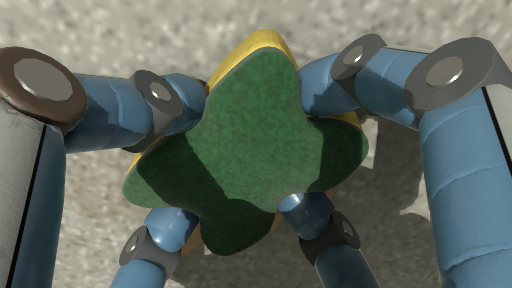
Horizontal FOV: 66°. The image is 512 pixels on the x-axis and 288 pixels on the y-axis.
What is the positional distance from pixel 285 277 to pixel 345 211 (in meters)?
0.064

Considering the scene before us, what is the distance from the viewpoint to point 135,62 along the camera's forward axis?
161 millimetres

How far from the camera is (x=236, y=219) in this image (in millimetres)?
169

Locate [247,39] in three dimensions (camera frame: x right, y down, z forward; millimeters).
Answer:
(-3, -40, 151)

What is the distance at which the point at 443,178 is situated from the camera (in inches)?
2.84

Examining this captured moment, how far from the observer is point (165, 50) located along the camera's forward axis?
0.520ft

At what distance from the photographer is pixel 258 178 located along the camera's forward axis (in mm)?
156

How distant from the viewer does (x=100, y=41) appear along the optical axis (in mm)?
156

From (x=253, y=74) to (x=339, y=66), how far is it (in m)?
0.029

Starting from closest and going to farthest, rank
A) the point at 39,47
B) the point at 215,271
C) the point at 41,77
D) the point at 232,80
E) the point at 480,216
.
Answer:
the point at 480,216 < the point at 41,77 < the point at 232,80 < the point at 39,47 < the point at 215,271

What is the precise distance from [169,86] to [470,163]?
0.095 m

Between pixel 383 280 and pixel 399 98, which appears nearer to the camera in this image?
pixel 399 98

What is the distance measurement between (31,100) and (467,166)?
0.279ft

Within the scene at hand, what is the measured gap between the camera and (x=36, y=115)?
0.080 meters

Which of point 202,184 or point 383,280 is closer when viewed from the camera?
point 202,184

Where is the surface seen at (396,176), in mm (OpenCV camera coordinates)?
(72, 17, 201)

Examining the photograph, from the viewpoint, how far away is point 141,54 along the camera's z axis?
0.159 meters

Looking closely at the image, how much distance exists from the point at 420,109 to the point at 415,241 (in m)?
0.165

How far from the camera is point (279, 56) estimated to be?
130mm

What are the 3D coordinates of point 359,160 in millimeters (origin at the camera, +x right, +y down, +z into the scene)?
(40, 6, 153)

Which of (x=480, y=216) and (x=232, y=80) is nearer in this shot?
(x=480, y=216)

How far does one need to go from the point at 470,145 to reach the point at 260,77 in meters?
0.076

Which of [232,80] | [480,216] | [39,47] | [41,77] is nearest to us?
[480,216]
